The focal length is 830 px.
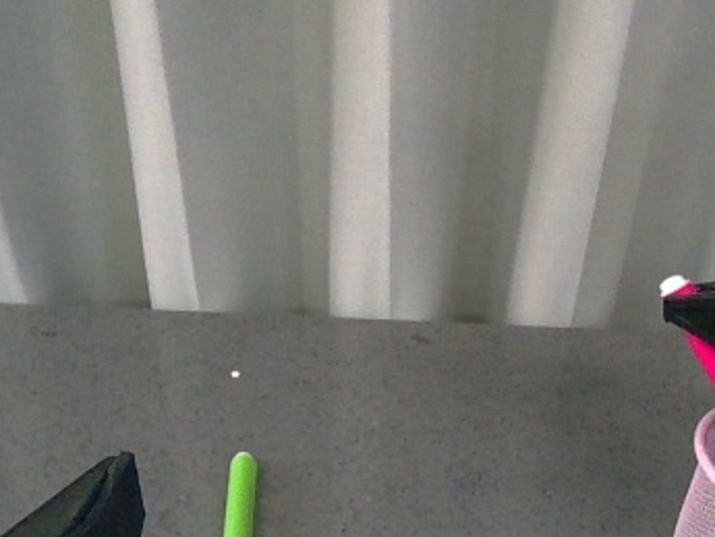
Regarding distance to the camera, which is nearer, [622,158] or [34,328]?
[622,158]

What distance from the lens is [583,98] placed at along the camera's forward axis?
1.855ft

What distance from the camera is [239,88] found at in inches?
23.59

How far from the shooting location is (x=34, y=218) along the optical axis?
654mm

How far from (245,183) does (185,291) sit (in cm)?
9.8

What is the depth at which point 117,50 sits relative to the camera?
22.68 inches

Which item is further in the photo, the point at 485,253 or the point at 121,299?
the point at 121,299

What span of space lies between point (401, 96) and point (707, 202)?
264 millimetres

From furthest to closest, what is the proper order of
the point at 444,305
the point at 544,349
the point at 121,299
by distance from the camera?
the point at 121,299 > the point at 444,305 > the point at 544,349

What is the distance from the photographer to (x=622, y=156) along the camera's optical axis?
1.932 ft

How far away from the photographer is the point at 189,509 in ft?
1.54

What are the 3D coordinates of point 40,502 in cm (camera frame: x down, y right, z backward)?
(13.5, -18.3, -47.5)

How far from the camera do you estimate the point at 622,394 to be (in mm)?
578

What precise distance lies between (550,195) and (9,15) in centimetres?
40.1

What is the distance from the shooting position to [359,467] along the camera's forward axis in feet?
1.66

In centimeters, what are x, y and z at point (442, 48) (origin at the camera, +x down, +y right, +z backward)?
(-14.7, 5.7, -56.1)

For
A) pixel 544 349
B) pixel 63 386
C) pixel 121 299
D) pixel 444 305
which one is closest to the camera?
pixel 63 386

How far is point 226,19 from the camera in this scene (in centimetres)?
57.3

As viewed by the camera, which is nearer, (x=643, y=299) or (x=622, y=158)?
(x=622, y=158)

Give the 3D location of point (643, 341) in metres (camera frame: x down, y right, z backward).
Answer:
(0.058, 0.227, -0.644)

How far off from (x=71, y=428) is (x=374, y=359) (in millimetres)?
214

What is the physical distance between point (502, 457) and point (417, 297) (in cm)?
17.4

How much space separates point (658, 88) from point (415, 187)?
0.593ft
